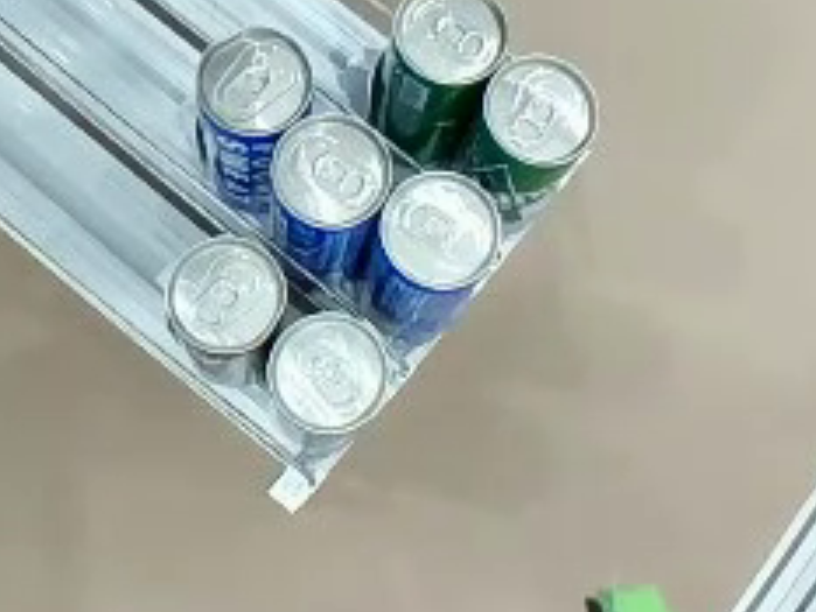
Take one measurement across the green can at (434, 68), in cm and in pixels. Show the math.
Real span ≈ 4.3 cm
Endpoints: (390, 49), (480, 89)
Span in the image = √((480 - 390)² + (89 - 49)²) = 98 px
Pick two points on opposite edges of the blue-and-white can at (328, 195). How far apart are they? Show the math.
Real span ≈ 4.7 cm
Endpoints: (271, 172), (375, 214)
Span in the image = √((375 - 271)² + (214 - 172)²) = 112 px
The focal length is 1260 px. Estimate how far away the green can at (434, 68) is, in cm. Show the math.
Depth = focal length × real span / span in the image = 1260 × 4.3 / 98 = 55.3 cm
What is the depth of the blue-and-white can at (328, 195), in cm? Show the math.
Depth = focal length × real span / span in the image = 1260 × 4.7 / 112 = 52.9 cm
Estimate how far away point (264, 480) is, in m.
0.642
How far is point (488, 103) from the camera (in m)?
0.537
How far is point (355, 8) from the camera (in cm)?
70.0
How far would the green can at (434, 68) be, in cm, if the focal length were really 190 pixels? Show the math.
Depth = focal length × real span / span in the image = 190 × 4.3 / 98 = 8.3 cm
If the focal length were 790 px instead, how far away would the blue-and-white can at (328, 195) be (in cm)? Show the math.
Depth = focal length × real span / span in the image = 790 × 4.7 / 112 = 33.2 cm
